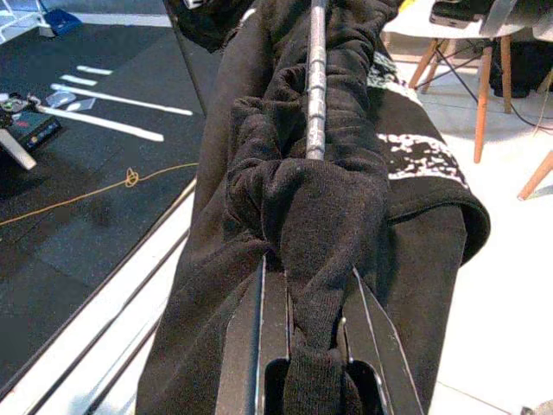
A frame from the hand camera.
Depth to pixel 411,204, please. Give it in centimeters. Roughly 17.3 centimeters
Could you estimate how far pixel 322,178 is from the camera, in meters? Roughly 0.088 meters
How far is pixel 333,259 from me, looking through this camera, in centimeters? Roughly 7.8 centimeters
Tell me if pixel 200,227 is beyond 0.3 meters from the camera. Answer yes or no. No
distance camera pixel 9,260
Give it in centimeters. Roughly 109.3 centimeters
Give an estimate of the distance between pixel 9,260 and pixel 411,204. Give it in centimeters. Roughly 130.8 centimeters
